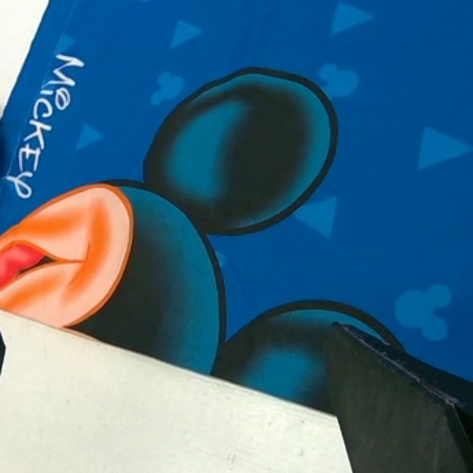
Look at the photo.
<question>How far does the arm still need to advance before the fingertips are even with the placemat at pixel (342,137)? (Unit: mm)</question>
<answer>248 mm in the pointing direction.</answer>
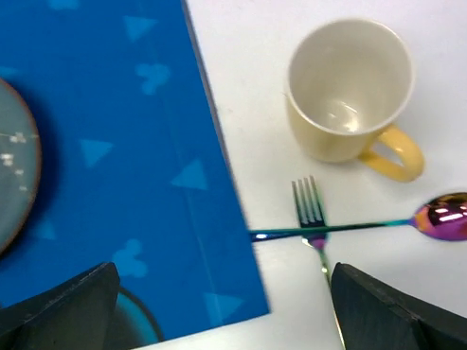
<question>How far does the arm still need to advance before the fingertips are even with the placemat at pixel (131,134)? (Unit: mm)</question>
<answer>213 mm in the pointing direction.</answer>
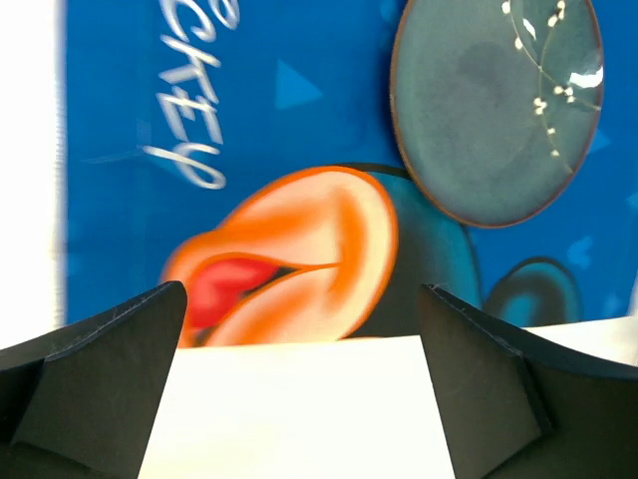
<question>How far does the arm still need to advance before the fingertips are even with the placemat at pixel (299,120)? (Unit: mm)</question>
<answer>155 mm in the pointing direction.</answer>
